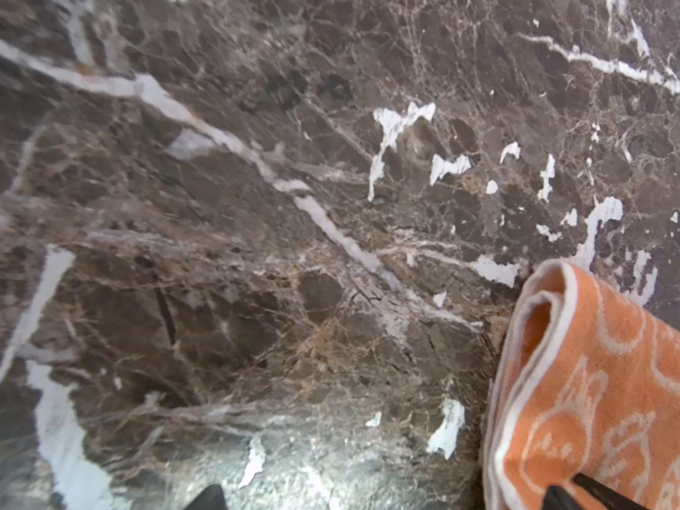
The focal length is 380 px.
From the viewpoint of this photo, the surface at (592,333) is 6 in away.
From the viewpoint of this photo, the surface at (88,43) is 5 in away.
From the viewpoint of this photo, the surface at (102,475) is 5 in away.
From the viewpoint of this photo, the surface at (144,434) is 5 in away.
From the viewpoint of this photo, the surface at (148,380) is 5 in away.
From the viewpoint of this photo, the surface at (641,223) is 8 in away.
